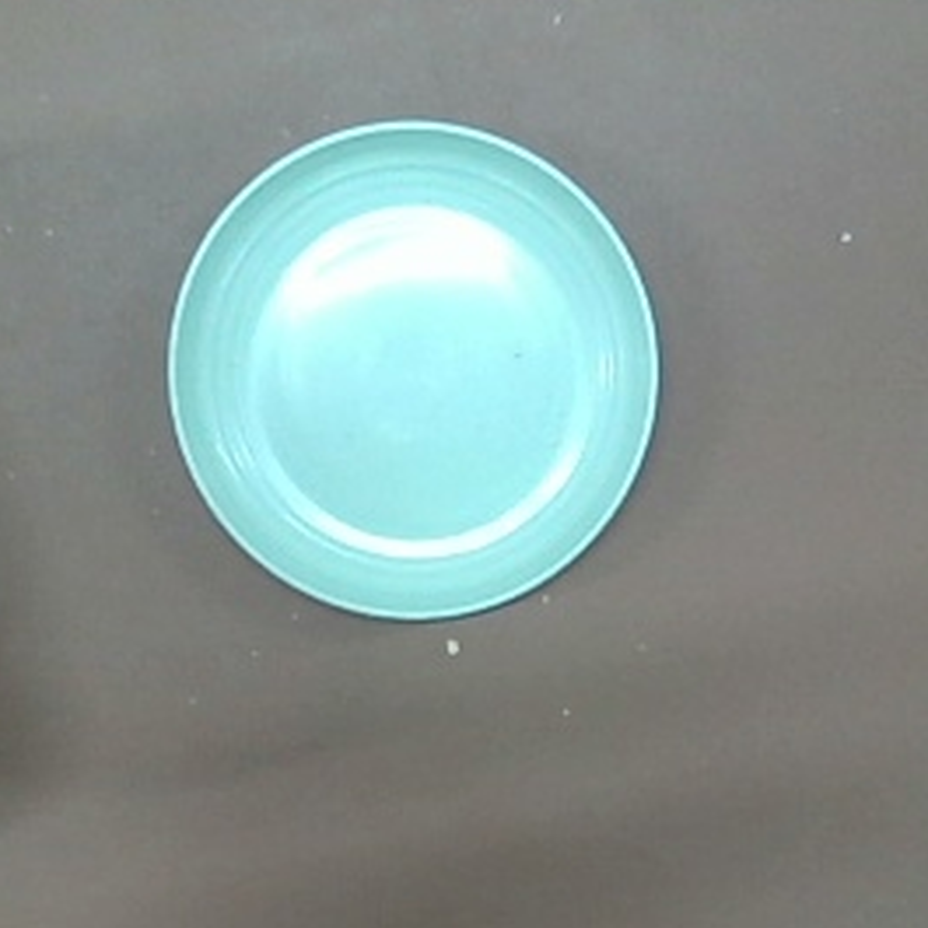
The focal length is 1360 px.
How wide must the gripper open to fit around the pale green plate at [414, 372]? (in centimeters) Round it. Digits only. 20
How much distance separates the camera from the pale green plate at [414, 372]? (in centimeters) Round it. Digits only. 57
